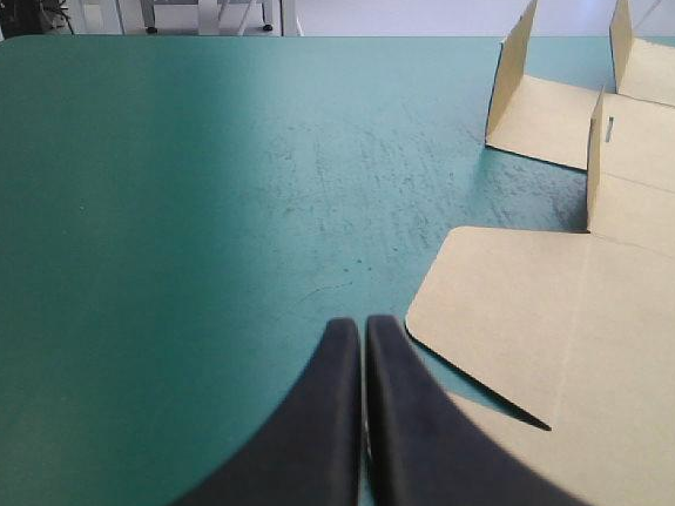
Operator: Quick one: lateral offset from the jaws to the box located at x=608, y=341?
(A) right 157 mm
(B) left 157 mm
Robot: (A)
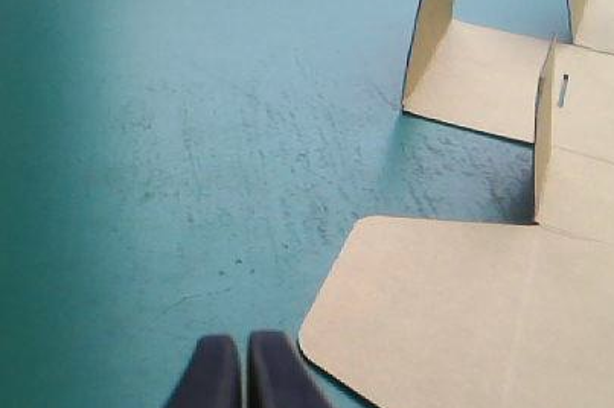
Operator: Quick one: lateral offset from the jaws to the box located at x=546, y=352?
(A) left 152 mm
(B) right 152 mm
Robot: (B)
